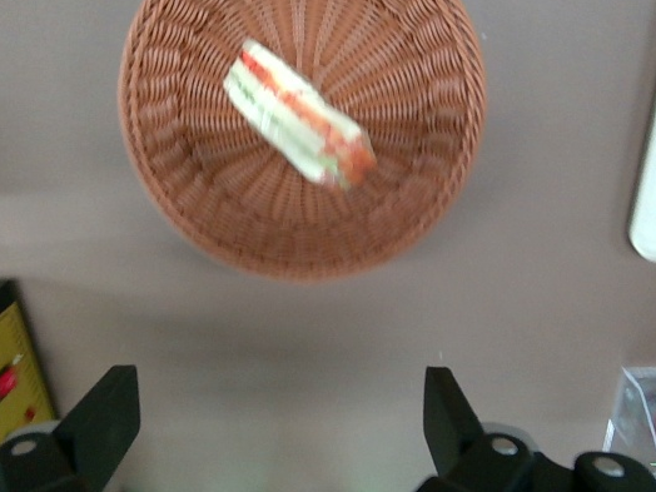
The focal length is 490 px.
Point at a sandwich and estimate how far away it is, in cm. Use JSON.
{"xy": [298, 117], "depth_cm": 34.2}
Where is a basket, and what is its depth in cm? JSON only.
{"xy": [179, 199], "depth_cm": 42.5}
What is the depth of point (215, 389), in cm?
54.9
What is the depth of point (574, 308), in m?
0.51
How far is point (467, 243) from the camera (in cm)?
48.2
